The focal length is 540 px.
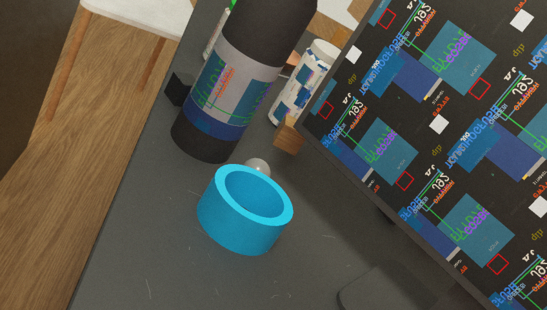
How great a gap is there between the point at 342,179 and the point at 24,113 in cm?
95.2

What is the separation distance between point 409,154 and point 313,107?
139 mm

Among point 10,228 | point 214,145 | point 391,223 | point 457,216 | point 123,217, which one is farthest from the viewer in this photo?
point 10,228

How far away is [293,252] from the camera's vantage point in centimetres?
64.3

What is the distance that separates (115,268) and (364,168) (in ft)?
1.030

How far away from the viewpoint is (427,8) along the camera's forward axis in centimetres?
58.6

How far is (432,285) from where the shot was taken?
0.746 metres

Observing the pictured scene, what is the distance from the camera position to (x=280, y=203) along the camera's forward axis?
0.630 meters

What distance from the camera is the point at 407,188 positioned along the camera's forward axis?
62.2 centimetres

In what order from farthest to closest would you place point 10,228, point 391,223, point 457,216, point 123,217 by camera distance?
1. point 10,228
2. point 391,223
3. point 457,216
4. point 123,217

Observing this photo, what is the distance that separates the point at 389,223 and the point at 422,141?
0.252 meters

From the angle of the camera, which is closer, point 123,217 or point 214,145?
point 123,217

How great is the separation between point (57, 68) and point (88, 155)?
52.2cm

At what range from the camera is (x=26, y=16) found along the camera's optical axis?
1019 millimetres

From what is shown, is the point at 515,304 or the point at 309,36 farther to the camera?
the point at 309,36

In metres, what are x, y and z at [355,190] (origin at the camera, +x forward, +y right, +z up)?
(0.855, 0.130, -0.057)

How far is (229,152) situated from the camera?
712 millimetres

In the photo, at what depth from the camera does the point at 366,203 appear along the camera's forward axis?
2.755ft

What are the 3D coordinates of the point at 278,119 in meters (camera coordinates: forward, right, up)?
(0.877, 0.008, 0.057)

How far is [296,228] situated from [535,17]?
1.176 ft

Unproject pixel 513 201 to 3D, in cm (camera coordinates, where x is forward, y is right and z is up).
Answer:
(55.6, 24.7, -4.8)

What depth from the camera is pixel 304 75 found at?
0.840 meters
